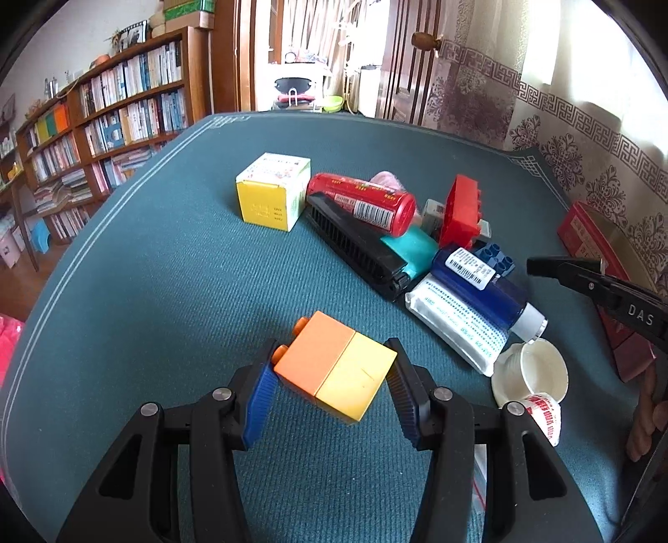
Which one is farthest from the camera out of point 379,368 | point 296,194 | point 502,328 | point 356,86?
point 356,86

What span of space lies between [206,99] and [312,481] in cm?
137.1

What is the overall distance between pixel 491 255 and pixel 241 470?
0.223 metres

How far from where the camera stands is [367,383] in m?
0.091

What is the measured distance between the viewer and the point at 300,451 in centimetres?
10.7

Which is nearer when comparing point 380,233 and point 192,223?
point 380,233

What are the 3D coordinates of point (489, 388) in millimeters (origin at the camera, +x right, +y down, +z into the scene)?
(103, 70, 131)

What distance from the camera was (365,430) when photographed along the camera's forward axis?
0.116 m

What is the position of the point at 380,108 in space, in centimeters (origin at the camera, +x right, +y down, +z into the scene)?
(25.2, -86.0, 106.8)

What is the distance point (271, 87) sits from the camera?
7.355 ft

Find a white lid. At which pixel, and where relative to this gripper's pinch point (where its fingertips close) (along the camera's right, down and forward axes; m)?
[530,374], offset (0.128, 0.026, -0.013)

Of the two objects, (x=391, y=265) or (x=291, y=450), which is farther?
(x=391, y=265)

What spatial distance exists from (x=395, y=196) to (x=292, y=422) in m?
0.157

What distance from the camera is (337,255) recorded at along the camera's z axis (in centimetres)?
19.4

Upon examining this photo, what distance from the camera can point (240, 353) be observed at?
0.140m

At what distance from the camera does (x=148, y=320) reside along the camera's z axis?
0.146 m

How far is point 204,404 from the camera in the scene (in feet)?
0.223

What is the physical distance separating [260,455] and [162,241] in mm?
191
